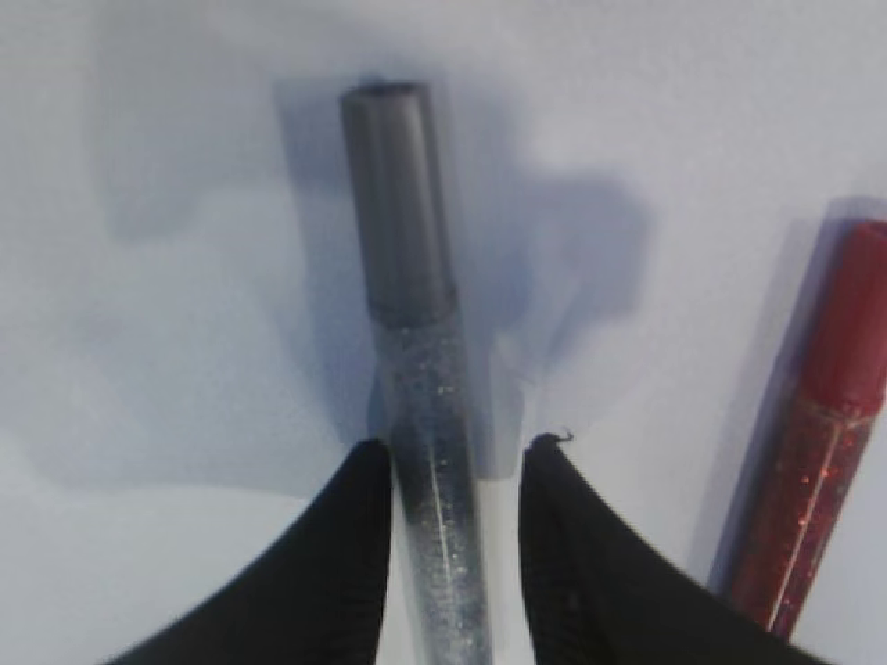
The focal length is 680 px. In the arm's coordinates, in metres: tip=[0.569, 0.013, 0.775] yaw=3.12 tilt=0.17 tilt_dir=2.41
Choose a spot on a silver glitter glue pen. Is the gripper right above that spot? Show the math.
Silver glitter glue pen: at (385, 117)
Spot straight below the gripper: (455, 489)
Offset right in the picture ≈ -0.009 m
Offset up in the picture ≈ 0.064 m
Picture right, in the arm's axes = (cos(yaw), sin(yaw)) = (cos(3.12), sin(3.12)) = (-1.000, 0.022)
Picture up, in the arm's axes = (-sin(yaw), cos(yaw)) = (-0.022, -1.000)
Move = offset right × picture right + offset up × picture up = -0.009 × (-1.000, 0.022) + 0.064 × (-0.022, -1.000) = (0.008, -0.064) m
Goal = tip + move = (0.569, 0.013) + (0.008, -0.064) = (0.577, -0.051) m
Length of the move = √(0.008² + (-0.064)²) = 0.064 m
Lined up (within 0.02 m)? 0.064 ≥ 0.02, so no
